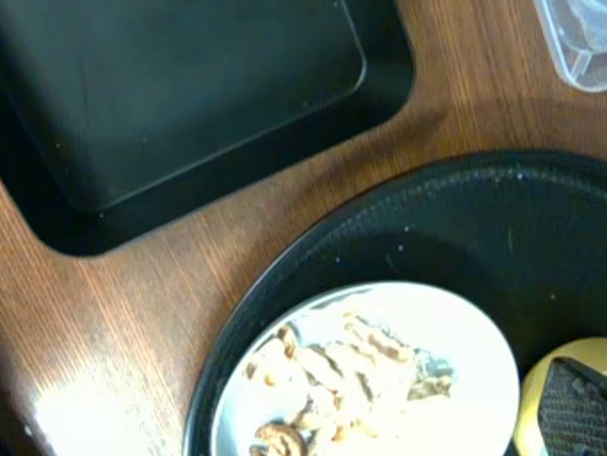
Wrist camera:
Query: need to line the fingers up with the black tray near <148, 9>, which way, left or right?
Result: Left, no doubt.
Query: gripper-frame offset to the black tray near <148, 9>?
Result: The gripper should go 56 millimeters left, 28 millimeters up and 214 millimeters forward.
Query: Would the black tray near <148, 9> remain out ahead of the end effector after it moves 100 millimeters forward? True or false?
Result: True
